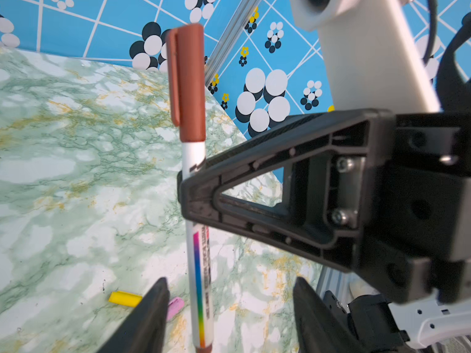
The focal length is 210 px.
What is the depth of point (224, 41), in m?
0.74
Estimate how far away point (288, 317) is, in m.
0.40
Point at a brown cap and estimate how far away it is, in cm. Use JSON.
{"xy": [187, 37], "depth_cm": 7.6}
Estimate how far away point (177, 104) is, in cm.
8.2
